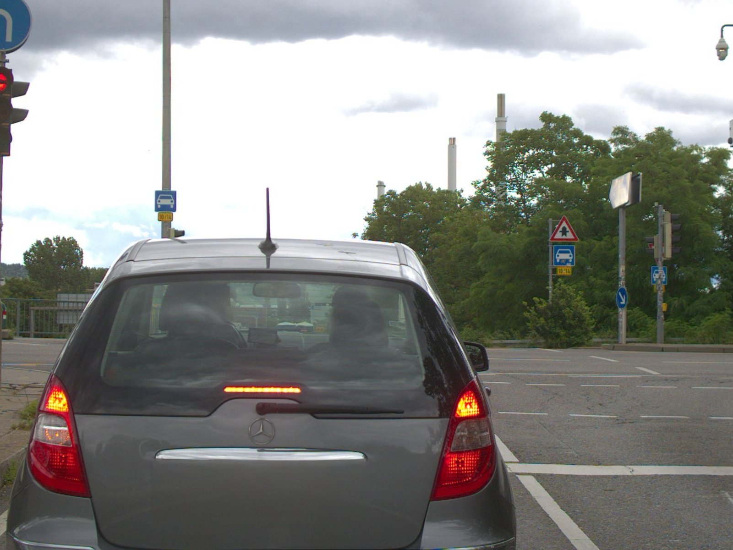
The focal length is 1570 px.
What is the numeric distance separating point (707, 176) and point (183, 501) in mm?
53930

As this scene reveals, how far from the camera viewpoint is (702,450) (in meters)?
12.9

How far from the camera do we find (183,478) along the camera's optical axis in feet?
16.6

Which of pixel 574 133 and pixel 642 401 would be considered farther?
pixel 574 133

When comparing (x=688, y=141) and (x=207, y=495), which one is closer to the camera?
(x=207, y=495)

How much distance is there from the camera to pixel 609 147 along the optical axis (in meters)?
74.1

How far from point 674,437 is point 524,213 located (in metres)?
59.5

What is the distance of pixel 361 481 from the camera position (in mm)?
5118

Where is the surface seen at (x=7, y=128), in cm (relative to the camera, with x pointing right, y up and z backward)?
(-345, 140, -1504)

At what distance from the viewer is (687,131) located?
6092 centimetres

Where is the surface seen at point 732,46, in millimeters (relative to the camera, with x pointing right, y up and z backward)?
(6823, 4225, -29359)

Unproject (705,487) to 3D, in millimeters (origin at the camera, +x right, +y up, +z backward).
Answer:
(2325, -1448, -10806)

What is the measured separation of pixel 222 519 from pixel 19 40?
10926 mm

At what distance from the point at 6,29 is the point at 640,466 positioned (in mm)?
7596

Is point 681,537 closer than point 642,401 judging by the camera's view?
Yes

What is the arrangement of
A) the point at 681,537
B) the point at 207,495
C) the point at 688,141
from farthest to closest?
the point at 688,141, the point at 681,537, the point at 207,495

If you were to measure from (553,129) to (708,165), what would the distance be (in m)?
17.9

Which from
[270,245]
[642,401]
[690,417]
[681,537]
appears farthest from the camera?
[642,401]

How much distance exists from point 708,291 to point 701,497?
1775 inches

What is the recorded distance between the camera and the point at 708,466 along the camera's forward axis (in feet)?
38.9

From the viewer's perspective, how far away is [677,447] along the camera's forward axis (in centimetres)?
1303

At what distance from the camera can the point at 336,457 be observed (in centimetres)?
505

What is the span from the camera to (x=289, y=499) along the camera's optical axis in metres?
5.06
